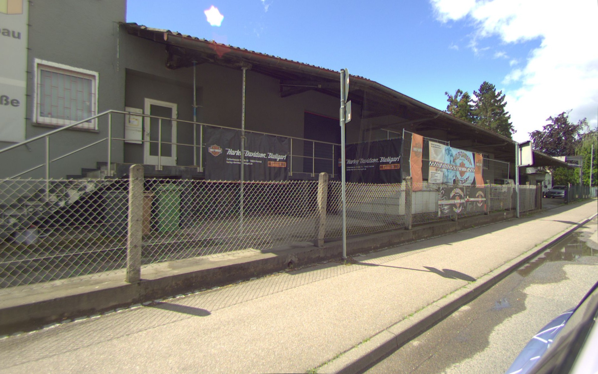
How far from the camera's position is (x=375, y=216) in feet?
33.0

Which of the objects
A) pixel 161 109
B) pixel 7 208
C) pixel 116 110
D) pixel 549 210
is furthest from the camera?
pixel 549 210

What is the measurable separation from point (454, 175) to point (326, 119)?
222 inches

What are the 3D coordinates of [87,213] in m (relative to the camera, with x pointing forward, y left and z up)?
(3.14, 2.11, -0.29)

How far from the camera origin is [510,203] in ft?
54.0

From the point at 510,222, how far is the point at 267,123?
9600 mm

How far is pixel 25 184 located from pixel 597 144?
5818cm

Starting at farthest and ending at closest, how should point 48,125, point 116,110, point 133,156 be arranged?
point 133,156 → point 116,110 → point 48,125

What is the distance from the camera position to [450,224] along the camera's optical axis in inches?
357

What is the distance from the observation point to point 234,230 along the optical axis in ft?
24.2

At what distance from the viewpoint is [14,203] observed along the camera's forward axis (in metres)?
6.65

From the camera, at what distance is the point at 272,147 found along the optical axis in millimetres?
9173

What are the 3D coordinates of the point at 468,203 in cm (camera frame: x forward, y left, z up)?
(992, -557, -61)

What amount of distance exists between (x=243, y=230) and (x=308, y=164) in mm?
6062

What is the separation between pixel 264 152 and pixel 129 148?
12.3 feet

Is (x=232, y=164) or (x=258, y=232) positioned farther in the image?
(x=232, y=164)

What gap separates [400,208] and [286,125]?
5090mm

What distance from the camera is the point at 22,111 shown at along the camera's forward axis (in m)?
6.72

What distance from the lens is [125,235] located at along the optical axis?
6.39 m

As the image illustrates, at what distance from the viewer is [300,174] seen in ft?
33.0

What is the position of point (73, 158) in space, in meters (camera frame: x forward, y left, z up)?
(7.32, 5.26, 0.57)

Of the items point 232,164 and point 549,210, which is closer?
point 232,164

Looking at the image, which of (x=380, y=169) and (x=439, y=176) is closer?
(x=380, y=169)
